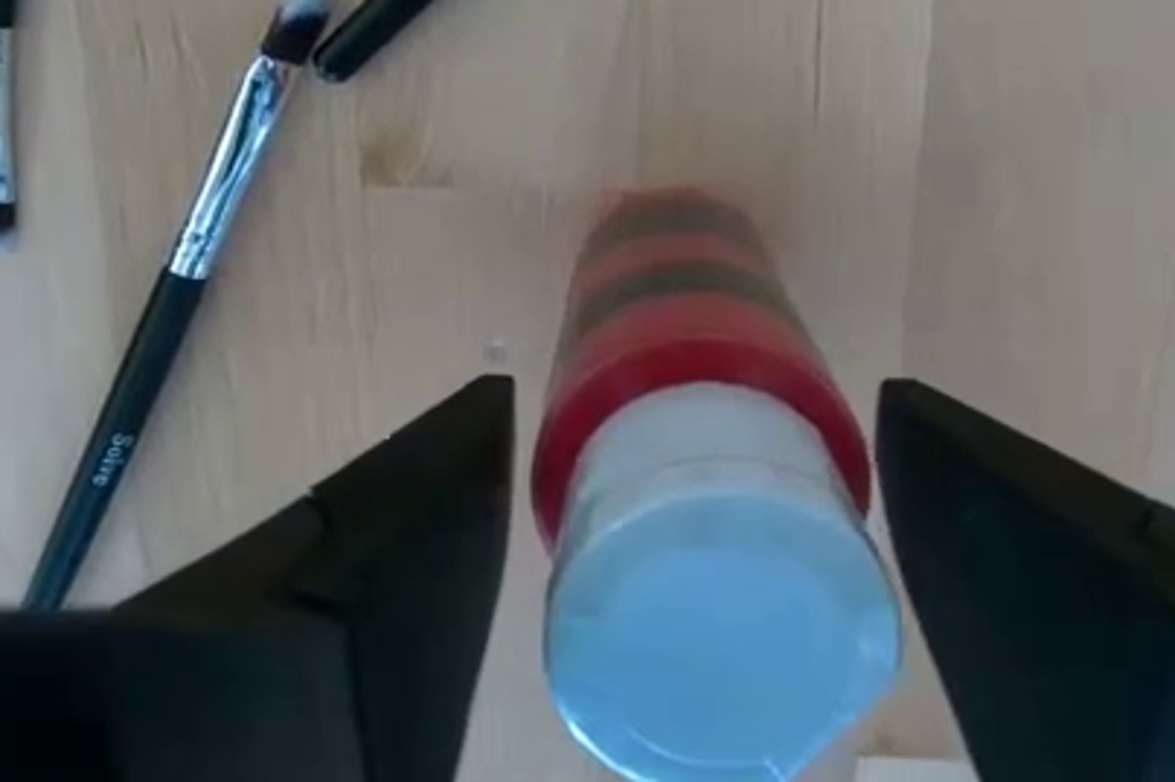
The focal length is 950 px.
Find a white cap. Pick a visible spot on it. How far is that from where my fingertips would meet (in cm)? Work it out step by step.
Where the fingertips would meet: at (711, 420), depth ≈ 10.9 cm
White cap: at (722, 611), depth ≈ 6.8 cm
Ahead = object depth - fingertip depth = 6.8 - 10.9 = -4.1 cm
Right of the fingertips ≈ -0.3 cm
Down from the fingertips ≈ 0.7 cm
Distance = sqrt(ahead^2 + right^2 + down^2) = sqrt((-4.1)^2 + (-0.3)^2 + 0.7^2) = 4.2 cm
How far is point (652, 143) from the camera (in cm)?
15.9
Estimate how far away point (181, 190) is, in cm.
16.3
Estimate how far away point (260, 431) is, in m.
0.174
